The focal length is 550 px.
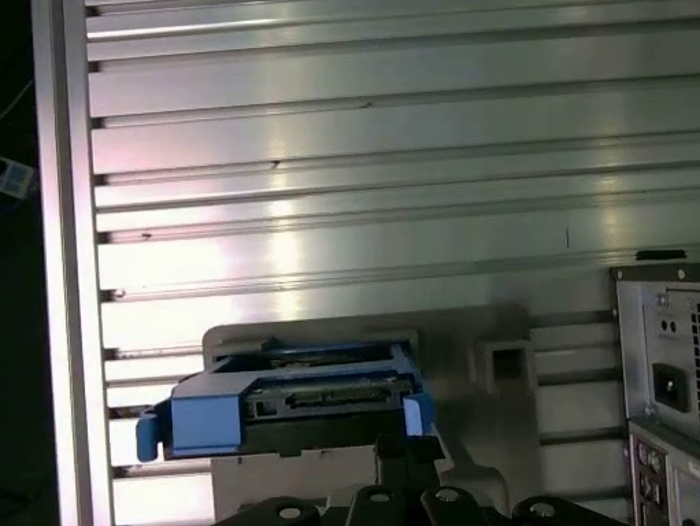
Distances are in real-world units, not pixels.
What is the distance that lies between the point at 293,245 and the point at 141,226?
0.11 metres

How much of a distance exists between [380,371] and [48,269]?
260 millimetres

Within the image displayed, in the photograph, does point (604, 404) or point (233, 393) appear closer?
point (233, 393)

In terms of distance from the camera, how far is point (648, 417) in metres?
0.35

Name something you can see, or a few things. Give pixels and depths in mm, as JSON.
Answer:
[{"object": "disk", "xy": [293, 407], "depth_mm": 216}]

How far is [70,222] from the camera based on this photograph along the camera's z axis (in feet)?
1.25

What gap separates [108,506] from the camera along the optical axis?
0.37m

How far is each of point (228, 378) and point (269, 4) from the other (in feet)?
0.88

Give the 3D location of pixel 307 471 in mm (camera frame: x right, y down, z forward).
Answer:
(-28, 136, 359)

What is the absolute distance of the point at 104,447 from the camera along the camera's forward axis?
0.38m

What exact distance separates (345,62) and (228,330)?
7.94 inches

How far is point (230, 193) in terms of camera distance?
1.236ft

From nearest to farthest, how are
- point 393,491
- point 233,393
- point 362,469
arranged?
point 393,491
point 233,393
point 362,469

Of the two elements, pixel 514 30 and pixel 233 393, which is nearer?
pixel 233 393

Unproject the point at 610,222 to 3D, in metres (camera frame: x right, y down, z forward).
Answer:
(0.179, -0.028, 0.367)

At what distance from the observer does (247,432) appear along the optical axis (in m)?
0.21

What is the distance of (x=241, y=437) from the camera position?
21.2 cm

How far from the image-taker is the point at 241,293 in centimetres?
37.5
